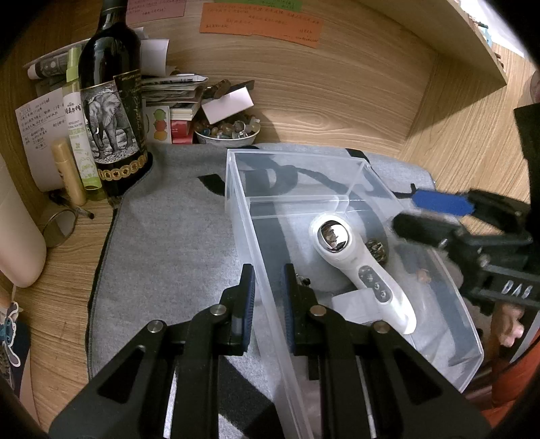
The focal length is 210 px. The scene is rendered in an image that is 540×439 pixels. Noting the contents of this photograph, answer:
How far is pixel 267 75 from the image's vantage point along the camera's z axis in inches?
11.93

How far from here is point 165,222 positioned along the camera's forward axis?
0.199 metres

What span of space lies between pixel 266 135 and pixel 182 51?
234 mm

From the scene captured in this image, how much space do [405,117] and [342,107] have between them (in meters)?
0.194

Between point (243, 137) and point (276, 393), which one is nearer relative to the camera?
point (276, 393)

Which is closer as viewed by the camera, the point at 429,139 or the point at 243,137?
the point at 243,137

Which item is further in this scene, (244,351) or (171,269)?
(171,269)

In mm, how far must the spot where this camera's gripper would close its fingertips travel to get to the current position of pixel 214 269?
69

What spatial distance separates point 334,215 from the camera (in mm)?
189

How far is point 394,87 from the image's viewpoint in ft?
1.114

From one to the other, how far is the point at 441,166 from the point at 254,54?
0.458 metres

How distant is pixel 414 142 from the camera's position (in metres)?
0.418

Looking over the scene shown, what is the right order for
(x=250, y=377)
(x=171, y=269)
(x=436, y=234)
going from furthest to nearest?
(x=171, y=269), (x=250, y=377), (x=436, y=234)

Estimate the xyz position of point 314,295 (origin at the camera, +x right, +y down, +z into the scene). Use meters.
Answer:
(0.020, 0.035, 0.089)

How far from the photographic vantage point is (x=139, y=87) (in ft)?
0.474

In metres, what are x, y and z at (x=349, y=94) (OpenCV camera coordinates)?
(0.163, -0.256, 0.349)

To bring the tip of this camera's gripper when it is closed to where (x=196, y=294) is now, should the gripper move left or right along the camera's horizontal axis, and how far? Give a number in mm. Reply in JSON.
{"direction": "left", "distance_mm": 61}

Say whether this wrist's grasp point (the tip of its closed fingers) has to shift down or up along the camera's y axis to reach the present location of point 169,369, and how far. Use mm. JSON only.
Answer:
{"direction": "down", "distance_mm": 20}

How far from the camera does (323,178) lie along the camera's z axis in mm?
225

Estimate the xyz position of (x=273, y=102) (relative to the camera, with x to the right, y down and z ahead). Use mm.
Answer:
(5, -215, 344)

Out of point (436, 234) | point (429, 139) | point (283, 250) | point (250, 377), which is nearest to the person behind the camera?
point (436, 234)

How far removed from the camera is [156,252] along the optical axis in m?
0.175

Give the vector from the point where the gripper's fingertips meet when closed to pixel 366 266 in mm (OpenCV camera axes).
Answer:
(88, 9, 41)

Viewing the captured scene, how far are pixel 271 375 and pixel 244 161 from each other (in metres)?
0.179

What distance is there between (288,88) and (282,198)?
0.778ft

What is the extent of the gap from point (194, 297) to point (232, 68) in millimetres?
343

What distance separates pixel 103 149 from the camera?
148mm
